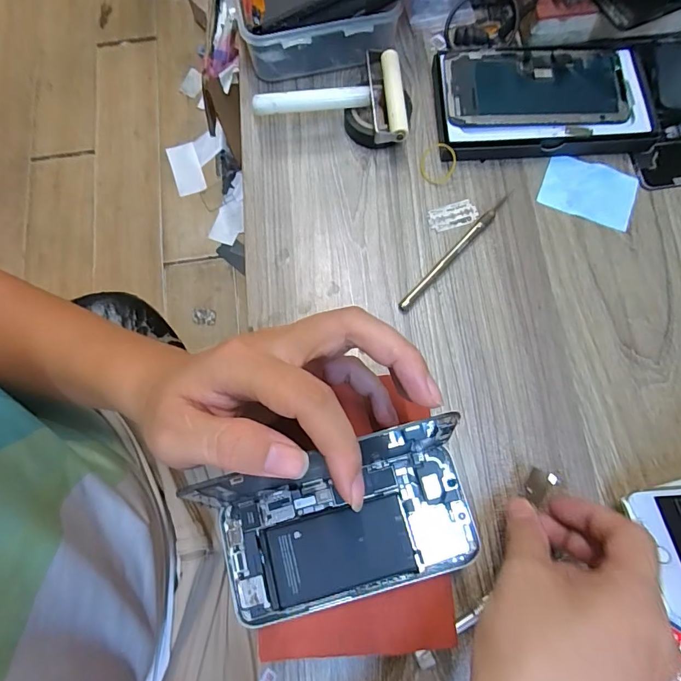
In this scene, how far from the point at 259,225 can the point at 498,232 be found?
7.79 inches

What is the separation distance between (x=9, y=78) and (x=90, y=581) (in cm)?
171.3

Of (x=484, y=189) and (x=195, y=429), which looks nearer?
(x=195, y=429)

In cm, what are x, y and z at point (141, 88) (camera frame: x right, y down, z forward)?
(-58.8, -74.5, 128.8)

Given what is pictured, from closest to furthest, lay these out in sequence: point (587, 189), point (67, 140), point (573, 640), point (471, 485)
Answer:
point (573, 640)
point (471, 485)
point (587, 189)
point (67, 140)

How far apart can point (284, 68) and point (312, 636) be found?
1.420 ft

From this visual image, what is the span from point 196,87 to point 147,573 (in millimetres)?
1330

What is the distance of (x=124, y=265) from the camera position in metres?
1.179

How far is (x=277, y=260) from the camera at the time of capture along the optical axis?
13.91 inches

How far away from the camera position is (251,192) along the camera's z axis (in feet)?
1.224

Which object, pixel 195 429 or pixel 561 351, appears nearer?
pixel 195 429

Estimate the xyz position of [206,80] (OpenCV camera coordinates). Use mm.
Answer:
(-288, -557, 935)

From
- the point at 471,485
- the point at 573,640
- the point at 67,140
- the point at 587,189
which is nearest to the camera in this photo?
the point at 573,640

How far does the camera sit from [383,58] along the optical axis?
0.368 m

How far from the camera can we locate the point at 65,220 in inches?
47.89

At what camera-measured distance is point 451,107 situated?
36.6 cm

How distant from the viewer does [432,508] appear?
0.262 metres

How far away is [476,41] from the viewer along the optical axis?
396mm

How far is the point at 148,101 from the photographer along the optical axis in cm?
127.2

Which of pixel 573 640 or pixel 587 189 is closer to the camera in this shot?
pixel 573 640

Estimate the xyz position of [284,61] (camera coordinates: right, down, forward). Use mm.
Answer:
(-48, -242, 378)

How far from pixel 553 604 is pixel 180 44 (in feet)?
5.364

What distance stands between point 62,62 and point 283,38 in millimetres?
1424
